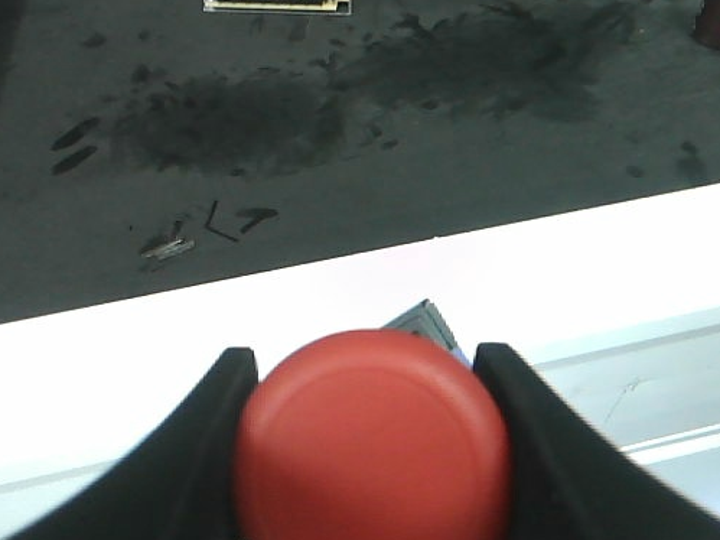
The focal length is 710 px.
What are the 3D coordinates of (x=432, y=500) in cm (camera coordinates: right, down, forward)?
(0.9, 2.9, 9.3)

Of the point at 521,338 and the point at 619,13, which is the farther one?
the point at 619,13

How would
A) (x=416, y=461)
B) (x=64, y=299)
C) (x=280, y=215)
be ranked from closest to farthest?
(x=416, y=461) < (x=64, y=299) < (x=280, y=215)

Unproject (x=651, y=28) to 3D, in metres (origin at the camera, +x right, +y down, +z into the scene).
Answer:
(0.184, -0.152, 0.441)

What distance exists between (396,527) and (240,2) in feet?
1.40

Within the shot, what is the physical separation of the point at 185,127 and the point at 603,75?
0.25 meters

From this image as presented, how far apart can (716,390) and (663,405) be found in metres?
0.03

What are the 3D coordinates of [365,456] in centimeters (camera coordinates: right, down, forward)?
(0.1, 2.4, 9.5)

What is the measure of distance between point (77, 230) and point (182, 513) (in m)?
0.31

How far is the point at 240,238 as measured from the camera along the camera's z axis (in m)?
0.35

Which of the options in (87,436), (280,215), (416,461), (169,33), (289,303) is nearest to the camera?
(416,461)

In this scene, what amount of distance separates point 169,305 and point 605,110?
0.856 ft

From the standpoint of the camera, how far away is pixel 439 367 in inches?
3.89

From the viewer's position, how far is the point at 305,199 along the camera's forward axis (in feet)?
1.21

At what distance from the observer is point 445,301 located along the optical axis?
1.014 feet

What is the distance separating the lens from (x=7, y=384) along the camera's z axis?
11.59 inches

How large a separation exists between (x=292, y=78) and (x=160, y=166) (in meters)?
0.10

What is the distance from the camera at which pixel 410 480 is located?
94mm

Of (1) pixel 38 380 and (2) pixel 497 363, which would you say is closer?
(2) pixel 497 363

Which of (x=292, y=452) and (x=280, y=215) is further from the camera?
(x=280, y=215)

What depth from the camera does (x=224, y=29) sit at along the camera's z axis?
0.45 m

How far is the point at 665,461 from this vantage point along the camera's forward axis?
0.49 meters

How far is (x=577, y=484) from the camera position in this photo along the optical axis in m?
0.08
